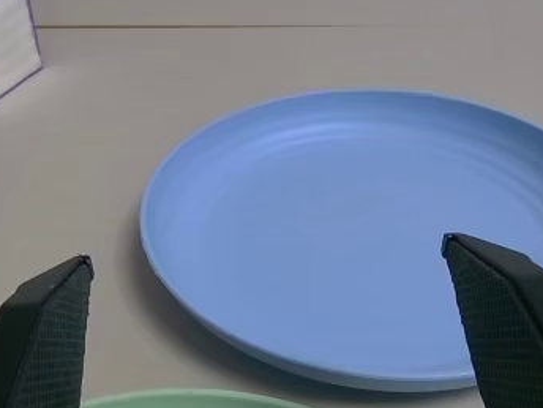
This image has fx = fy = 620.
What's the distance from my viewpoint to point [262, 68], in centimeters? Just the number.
43.9
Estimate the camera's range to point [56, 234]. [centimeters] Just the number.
28.2
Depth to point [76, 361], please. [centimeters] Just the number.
11.4
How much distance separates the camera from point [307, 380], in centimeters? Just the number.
20.9
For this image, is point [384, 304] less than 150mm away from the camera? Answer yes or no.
No
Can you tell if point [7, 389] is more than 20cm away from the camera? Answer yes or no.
No
